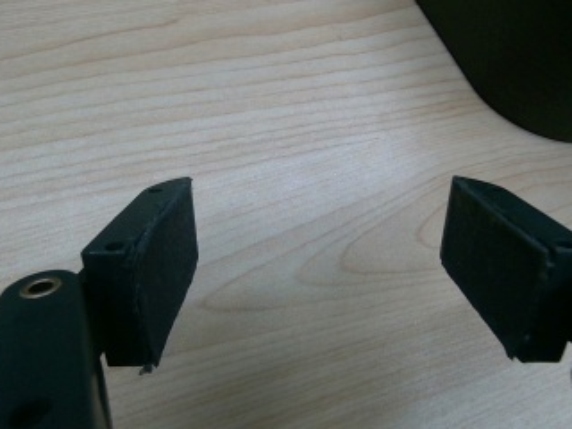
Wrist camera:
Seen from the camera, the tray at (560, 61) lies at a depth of 134 mm.
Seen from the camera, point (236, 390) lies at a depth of 109 mm.
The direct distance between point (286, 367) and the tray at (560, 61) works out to 140 mm.
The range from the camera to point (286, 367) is 113 mm.
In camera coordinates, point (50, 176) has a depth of 134 mm.
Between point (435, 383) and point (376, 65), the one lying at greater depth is point (376, 65).
